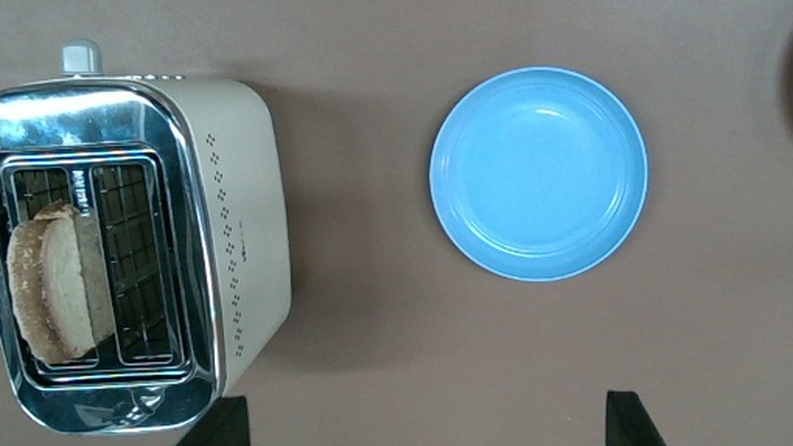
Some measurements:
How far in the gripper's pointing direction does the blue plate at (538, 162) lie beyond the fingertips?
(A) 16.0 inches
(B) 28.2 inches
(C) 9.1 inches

(A) 16.0 inches

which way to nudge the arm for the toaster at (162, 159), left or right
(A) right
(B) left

(B) left

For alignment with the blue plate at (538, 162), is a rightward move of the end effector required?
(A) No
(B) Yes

(B) Yes

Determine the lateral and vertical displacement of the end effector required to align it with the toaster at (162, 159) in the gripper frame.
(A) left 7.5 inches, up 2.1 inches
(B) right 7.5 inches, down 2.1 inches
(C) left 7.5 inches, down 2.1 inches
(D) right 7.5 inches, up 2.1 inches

(A) left 7.5 inches, up 2.1 inches

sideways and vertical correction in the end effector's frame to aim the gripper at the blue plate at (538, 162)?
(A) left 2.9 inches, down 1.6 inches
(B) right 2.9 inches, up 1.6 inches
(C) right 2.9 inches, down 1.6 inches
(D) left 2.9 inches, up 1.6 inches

(B) right 2.9 inches, up 1.6 inches

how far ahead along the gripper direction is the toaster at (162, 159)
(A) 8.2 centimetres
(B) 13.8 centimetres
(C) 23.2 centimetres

(C) 23.2 centimetres

